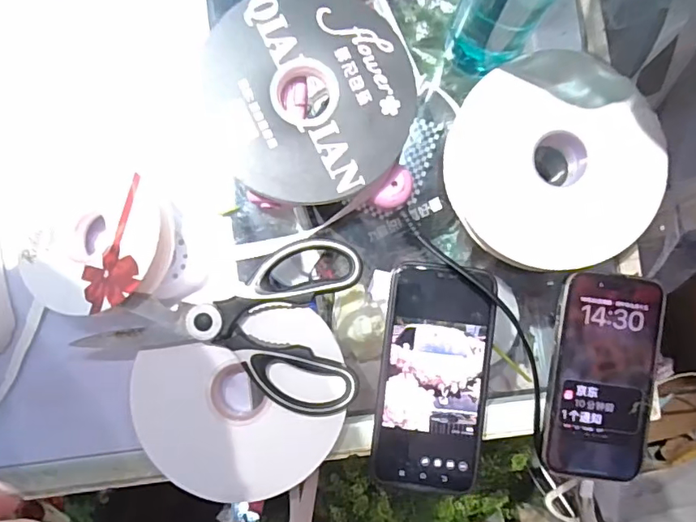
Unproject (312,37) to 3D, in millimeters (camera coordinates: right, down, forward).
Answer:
(-24, -151, 357)

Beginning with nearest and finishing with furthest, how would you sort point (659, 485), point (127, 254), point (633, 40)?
point (127, 254) < point (633, 40) < point (659, 485)

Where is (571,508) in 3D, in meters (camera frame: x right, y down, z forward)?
(0.418, 0.463, 0.945)

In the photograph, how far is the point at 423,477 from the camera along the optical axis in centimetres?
35.9

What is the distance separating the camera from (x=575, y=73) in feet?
1.20

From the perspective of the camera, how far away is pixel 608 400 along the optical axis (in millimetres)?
365

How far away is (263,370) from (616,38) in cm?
39.0

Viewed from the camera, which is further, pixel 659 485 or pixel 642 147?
pixel 659 485

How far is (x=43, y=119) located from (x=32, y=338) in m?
0.18

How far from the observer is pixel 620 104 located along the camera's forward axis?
1.199ft

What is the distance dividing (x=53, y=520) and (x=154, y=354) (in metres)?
0.97

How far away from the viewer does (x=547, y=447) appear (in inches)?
14.39

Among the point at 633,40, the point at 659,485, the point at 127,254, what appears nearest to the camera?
the point at 127,254

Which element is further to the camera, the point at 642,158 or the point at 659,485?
the point at 659,485

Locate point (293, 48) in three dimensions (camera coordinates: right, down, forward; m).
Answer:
(-0.037, -0.144, 0.356)

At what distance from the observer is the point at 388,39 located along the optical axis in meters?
0.36

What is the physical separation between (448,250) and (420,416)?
0.14 metres

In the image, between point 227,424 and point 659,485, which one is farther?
point 659,485

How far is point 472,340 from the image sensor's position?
0.37 meters

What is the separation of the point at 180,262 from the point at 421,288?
0.17 meters

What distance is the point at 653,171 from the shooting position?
36.4 centimetres

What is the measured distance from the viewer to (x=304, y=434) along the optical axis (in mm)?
352

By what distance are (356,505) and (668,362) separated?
720 mm
